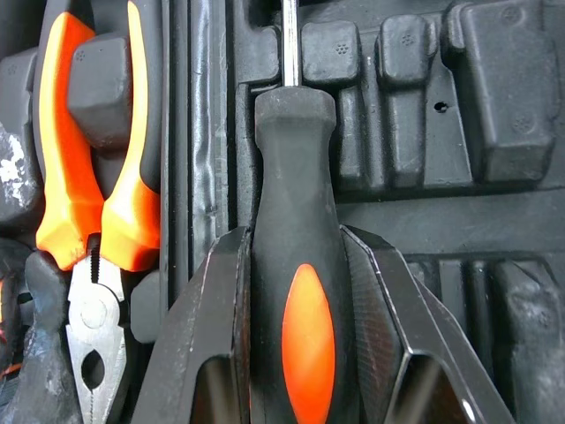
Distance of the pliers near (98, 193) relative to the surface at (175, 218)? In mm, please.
36 mm
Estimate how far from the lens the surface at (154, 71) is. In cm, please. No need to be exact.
11 cm
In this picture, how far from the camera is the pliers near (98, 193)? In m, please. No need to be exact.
0.12 m
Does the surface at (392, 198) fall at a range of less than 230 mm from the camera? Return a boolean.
true
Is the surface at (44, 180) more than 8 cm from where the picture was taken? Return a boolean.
true
